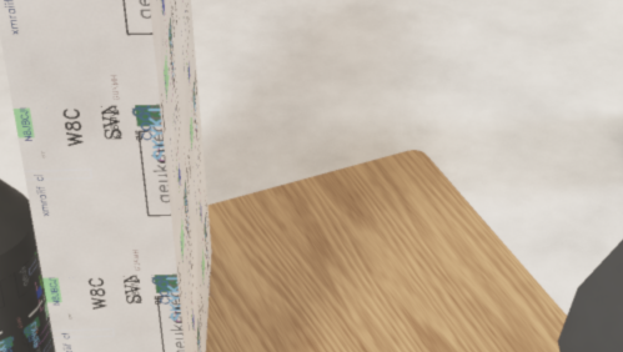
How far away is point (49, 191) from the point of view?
0.581 meters

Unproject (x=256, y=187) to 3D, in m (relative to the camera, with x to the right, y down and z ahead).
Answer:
(-0.033, 0.007, 0.874)

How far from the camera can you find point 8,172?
2.925 ft

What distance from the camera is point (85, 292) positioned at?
2.010ft

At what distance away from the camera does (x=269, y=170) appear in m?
0.888

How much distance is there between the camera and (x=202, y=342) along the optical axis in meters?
0.738

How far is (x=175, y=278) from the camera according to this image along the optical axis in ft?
1.998

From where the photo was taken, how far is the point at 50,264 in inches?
23.74

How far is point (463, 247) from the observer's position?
2.697 feet

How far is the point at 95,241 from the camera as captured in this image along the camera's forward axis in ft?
1.956
